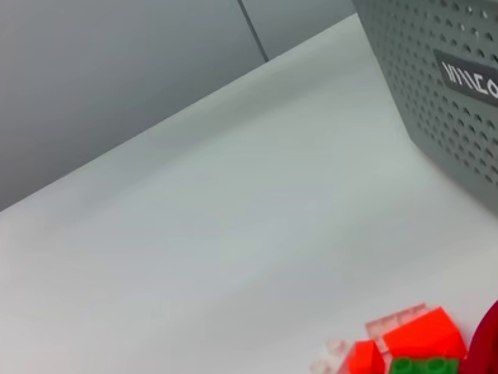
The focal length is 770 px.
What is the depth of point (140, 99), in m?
0.844
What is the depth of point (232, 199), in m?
0.563
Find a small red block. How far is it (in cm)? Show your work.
Position in the image: (366, 363)
Edges: (349, 360), (383, 360)
Size in pixels = 383 − 349 = 34 px
Physical size ≈ 1.6 cm
Distance from the camera = focal length × physical size / size in pixels = 770 × 1.6 / 34 = 36.2 cm
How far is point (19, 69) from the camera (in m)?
0.808
